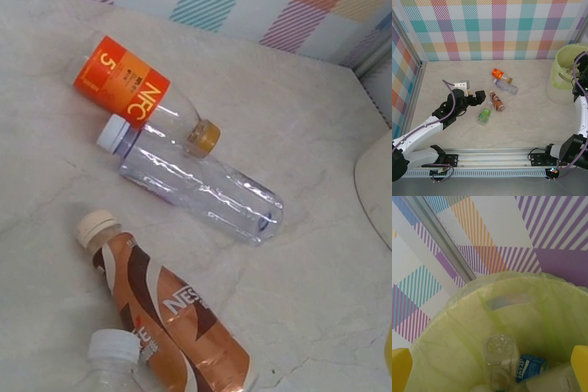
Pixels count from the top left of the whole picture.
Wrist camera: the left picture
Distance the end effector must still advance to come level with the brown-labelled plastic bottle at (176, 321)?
13.8 centimetres.
